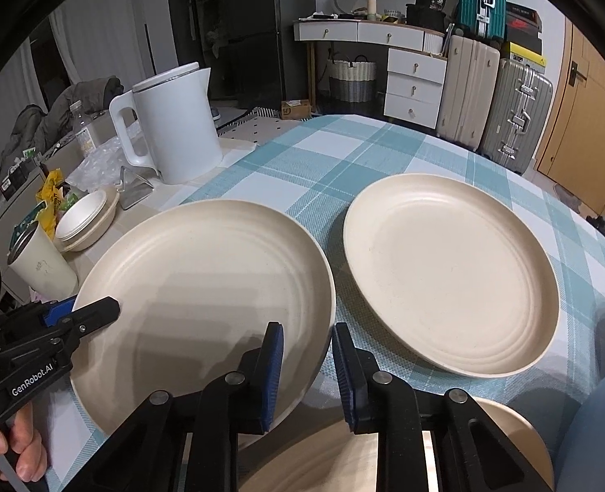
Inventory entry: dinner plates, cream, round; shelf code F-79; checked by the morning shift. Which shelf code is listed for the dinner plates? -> Shelf code F-79.
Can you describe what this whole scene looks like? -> Black gripper jaws reach over a table with a blue and white checked cloth, where there are several round cream plates. A white pitcher or kettle and some small dishes stand off to the left. Behind the table are a white desk with drawers, some suitcases and a wooden door.
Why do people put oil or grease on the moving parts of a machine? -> It reduces friction and wear so the parts move smoothly.
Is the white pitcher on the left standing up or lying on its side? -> The white pitcher is standing upright.
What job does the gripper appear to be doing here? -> It seems to be picking up or moving plates on the table.
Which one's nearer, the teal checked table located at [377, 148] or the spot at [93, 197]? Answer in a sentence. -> It's the teal checked table located at [377, 148].
